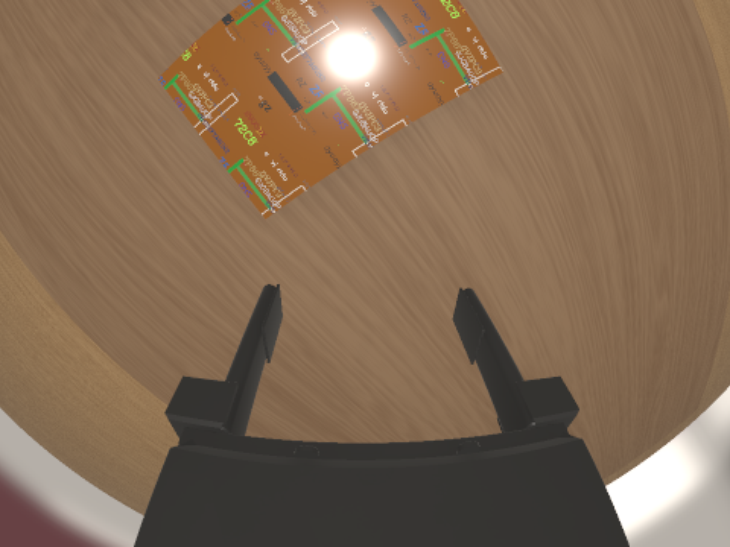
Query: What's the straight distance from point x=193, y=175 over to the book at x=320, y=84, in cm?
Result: Roughly 11.9 cm.
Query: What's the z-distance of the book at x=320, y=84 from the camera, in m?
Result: Depth: 0.176 m.
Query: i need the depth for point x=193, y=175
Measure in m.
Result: Estimated at 0.216 m.
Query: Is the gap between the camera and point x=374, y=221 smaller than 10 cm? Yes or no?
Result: No
